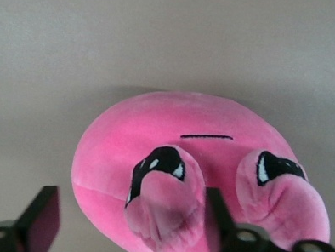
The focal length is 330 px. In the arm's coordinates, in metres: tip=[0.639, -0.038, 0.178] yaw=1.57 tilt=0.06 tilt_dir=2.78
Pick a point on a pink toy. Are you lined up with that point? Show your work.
Pink toy: at (174, 130)
Going straight down, the gripper lands at: (131, 203)
Offset right in the picture ~ 0.027 m
Offset up in the picture ~ 0.032 m
Picture right, in the arm's axes = (cos(yaw), sin(yaw)) = (cos(1.57), sin(1.57)) = (0.001, 1.000)
Picture up, in the arm's axes = (-sin(yaw), cos(yaw)) = (-1.000, 0.001)
Move = offset right * picture right + offset up * picture up = 0.027 * (0.001, 1.000) + 0.032 * (-1.000, 0.001) = (-0.032, 0.027) m
Goal = tip + move = (0.639, -0.038) + (-0.032, 0.027) = (0.607, -0.011) m
Length of the move = sqrt((-0.032)**2 + 0.027**2) = 0.042 m
Lined up (within 0.02 m)? 0.042 >= 0.02, so no
